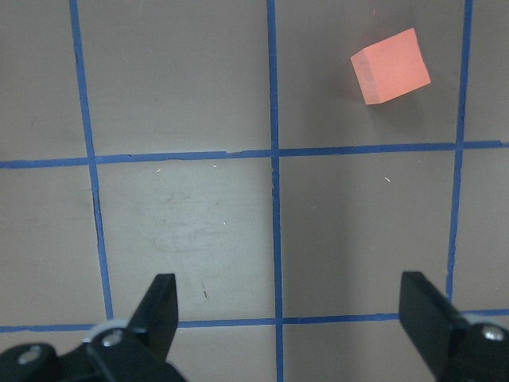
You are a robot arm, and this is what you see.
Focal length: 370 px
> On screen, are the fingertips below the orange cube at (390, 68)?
Yes
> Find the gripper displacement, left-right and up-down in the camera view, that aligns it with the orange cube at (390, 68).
Right 0.124 m, up 0.118 m
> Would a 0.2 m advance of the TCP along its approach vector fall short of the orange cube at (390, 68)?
Yes
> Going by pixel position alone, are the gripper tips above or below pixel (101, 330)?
Above
